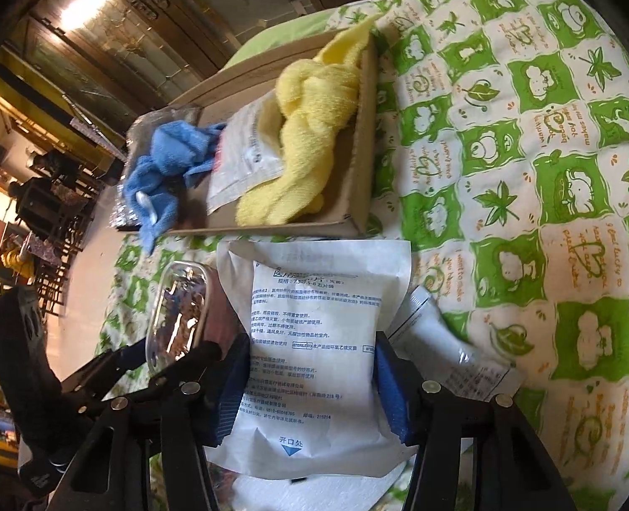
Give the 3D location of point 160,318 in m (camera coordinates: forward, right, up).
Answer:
(0.174, -0.123, -0.049)

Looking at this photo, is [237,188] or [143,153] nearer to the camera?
[237,188]

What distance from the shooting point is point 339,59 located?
15.6 centimetres

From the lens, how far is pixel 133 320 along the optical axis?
225mm

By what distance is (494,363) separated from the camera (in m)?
0.094

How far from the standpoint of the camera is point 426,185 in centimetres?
15.1

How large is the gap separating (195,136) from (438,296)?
0.245 metres

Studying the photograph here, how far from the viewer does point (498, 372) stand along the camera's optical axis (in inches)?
3.56

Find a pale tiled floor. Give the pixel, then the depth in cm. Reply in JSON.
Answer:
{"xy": [93, 278], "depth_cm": 155.0}

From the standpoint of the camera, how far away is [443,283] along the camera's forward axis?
0.130 m

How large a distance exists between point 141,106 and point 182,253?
205.2 cm

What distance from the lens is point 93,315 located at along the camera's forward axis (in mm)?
1368

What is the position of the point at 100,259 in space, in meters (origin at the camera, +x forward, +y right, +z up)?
(1.568, -1.741, 0.001)

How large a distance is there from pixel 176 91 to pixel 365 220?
1.802 metres

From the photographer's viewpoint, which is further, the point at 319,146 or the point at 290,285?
the point at 319,146

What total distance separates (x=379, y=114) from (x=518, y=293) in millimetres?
162

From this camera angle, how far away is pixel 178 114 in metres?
0.287

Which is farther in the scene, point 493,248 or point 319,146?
point 319,146

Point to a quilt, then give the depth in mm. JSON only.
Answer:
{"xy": [516, 161], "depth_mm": 105}
